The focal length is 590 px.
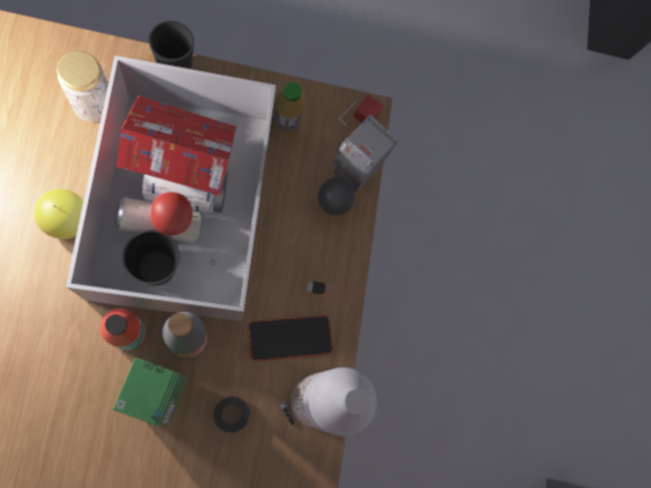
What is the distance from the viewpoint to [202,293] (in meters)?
0.994

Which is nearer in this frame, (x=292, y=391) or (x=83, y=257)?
(x=83, y=257)

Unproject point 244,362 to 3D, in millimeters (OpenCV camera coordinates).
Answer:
(-136, 200, 979)

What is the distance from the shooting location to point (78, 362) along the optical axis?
3.066 ft

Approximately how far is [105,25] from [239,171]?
4.265ft

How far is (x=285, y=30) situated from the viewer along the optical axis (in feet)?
7.056

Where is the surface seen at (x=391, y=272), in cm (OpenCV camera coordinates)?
(22.3, 9.7, 198.5)

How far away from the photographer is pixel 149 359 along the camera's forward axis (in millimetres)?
955

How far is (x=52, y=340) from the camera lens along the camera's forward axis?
93.7 centimetres

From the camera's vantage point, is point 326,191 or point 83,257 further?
point 326,191

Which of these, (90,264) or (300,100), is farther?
(300,100)

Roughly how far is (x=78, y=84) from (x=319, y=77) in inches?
50.98

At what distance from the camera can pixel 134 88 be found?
1.035 meters

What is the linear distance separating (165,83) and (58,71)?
166 mm

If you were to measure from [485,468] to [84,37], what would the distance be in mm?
1652

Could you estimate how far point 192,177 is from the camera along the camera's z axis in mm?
902

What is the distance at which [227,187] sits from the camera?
41.34 inches
